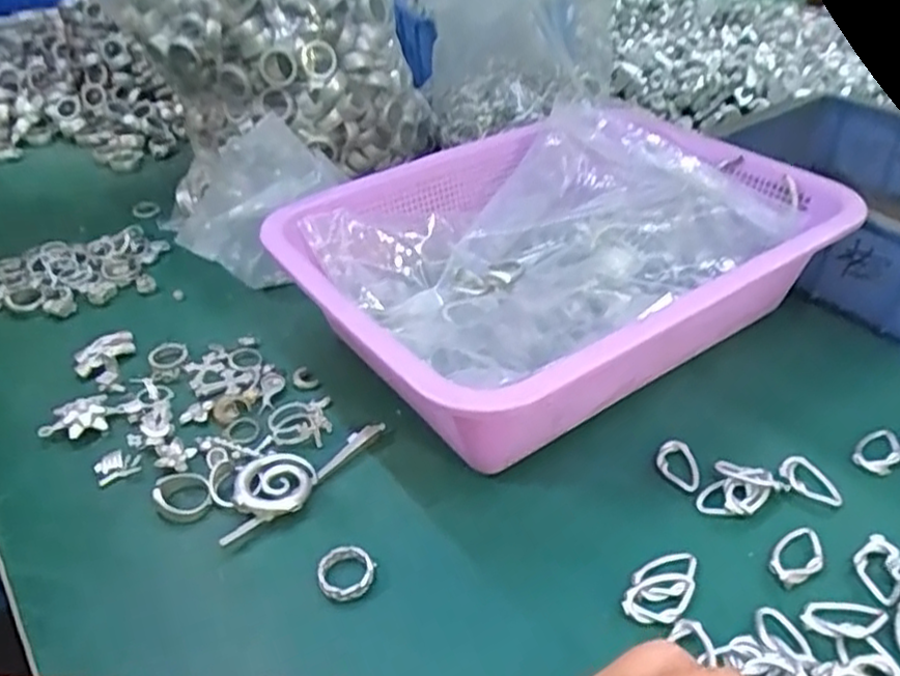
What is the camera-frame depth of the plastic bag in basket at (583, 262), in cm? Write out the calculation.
Edges: (305, 236), (800, 217)
Real size across the line of sight ≈ 30.4 cm
Size in the image = sqrt((800 - 305)^2 + (236 - 217)^2) = 495 px
Focal length ≈ 720 px
Distance = focal length * real size / size in the image = 720 * 30.4 / 495 = 44.2 cm
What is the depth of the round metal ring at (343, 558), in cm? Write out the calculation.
Edges: (316, 574), (375, 574)
Real size across the line of sight ≈ 2.6 cm
Size in the image = 375 - 316 = 59 px
Distance = focal length * real size / size in the image = 720 * 2.6 / 59 = 31.7 cm
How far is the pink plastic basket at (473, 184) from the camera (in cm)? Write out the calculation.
Edges: (429, 427), (841, 183)
Real size across the line of sight ≈ 29.1 cm
Size in the image = sqrt((841 - 429)^2 + (427 - 183)^2) = 479 px
Distance = focal length * real size / size in the image = 720 * 29.1 / 479 = 43.7 cm
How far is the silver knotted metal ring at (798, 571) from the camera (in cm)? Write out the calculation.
Edges: (771, 572), (819, 539)
Real size across the line of sight ≈ 2.6 cm
Size in the image = sqrt((819 - 771)^2 + (572 - 539)^2) = 58 px
Distance = focal length * real size / size in the image = 720 * 2.6 / 58 = 32.3 cm
